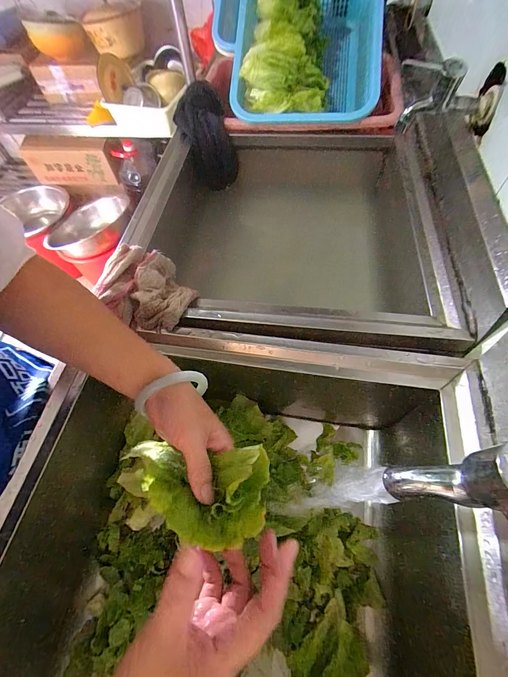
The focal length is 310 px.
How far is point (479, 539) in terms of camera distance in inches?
10.76

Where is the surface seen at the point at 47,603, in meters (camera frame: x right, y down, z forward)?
(-0.271, 0.348, 0.403)

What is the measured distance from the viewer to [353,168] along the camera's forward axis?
70.5cm

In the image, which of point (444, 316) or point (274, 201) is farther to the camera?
point (274, 201)

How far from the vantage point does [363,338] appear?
15.26 inches

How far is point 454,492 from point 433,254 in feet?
1.250

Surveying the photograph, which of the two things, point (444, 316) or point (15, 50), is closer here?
point (444, 316)

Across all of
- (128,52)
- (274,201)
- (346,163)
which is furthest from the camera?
(128,52)

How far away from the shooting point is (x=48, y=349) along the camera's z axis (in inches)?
12.98

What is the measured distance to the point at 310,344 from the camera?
0.380 metres

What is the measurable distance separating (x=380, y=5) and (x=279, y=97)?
35.2 centimetres

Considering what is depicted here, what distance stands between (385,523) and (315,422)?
0.172 meters

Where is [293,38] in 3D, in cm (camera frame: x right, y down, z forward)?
(7.8, -59.2, 60.6)

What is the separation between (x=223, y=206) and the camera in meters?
0.882

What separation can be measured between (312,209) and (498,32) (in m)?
0.584

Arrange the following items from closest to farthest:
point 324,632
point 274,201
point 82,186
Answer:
point 324,632, point 274,201, point 82,186

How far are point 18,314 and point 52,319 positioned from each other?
0.108ft

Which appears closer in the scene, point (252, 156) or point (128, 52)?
point (252, 156)

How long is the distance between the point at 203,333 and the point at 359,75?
78.4cm

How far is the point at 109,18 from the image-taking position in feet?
3.505

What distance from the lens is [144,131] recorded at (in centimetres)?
111.8

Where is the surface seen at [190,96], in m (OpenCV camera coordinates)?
(-0.140, -0.533, 0.675)

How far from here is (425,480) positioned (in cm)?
18.2
